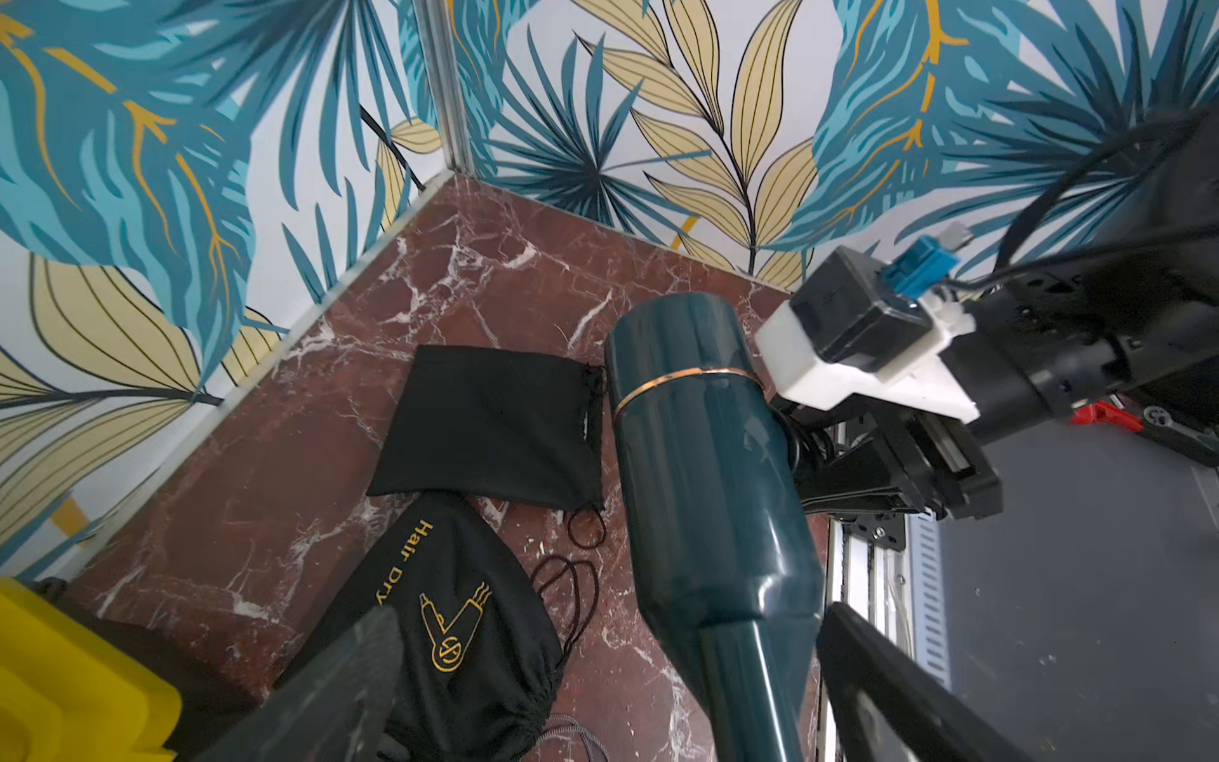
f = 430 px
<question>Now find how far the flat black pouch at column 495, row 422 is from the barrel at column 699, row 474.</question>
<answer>About 399 mm, straight-line.</answer>
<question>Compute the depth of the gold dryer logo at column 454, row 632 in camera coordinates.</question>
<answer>I'd say 368 mm.</answer>
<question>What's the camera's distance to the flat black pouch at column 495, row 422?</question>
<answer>507 mm from the camera.</answer>
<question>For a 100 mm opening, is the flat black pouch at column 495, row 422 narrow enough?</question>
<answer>nope</answer>
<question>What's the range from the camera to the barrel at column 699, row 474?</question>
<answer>Roughly 144 mm.</answer>
